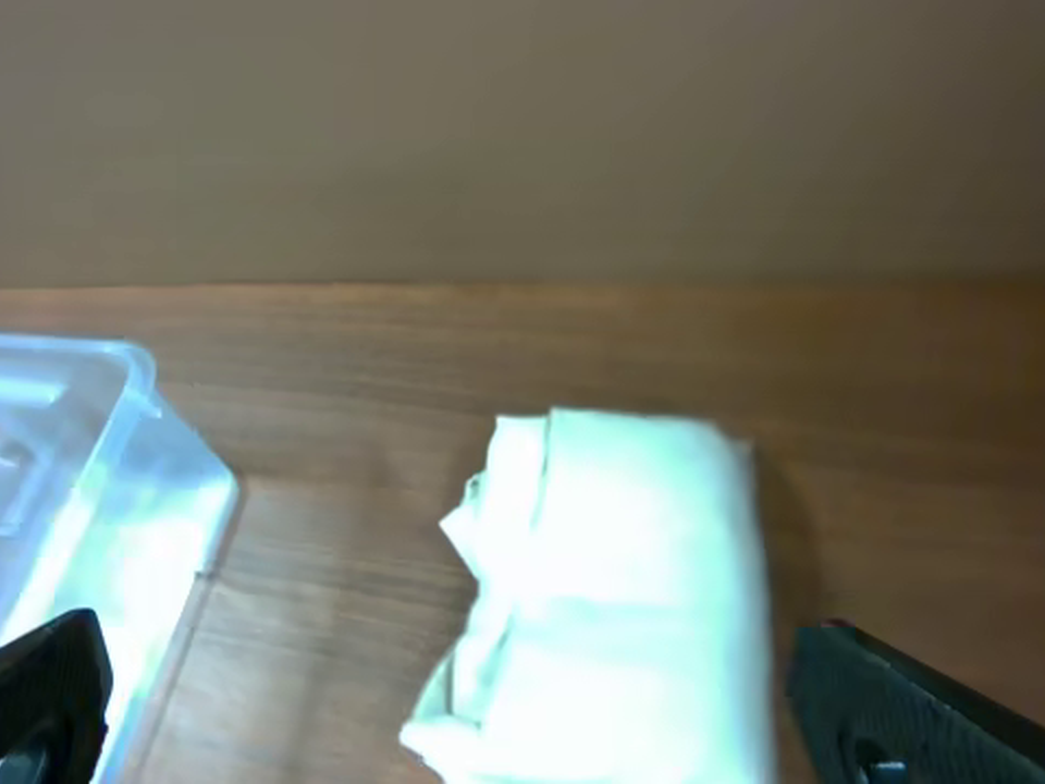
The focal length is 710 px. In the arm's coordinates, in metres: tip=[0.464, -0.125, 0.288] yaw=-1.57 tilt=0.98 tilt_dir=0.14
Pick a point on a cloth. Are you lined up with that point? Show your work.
Cloth: pixel (599, 684)
Spot straight below the gripper: (582, 756)
Offset right in the picture ≈ 0.009 m
Offset up in the picture ≈ 0.027 m
Picture right, in the arm's axes = (cos(yaw), sin(yaw)) = (cos(-1.57), sin(-1.57)) = (0.001, -1.000)
Picture up, in the arm's axes = (-sin(yaw), cos(yaw)) = (1.000, 0.001)
Move = offset right × picture right + offset up × picture up = 0.009 × (0.001, -1.000) + 0.027 × (1.000, 0.001) = (0.027, -0.009) m
Goal = tip + move = (0.464, -0.125) + (0.027, -0.009) = (0.491, -0.134) m
Length of the move = √(0.027² + (-0.009)²) = 0.028 m
Lined up (within 0.02 m)? 0.028 ≥ 0.02, so no
